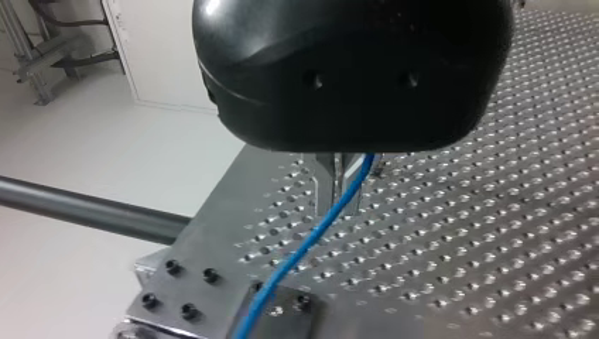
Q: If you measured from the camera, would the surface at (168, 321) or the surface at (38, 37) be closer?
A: surface at (168, 321)
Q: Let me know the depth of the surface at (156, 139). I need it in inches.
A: 64.2
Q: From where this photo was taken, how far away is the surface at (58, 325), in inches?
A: 43.9
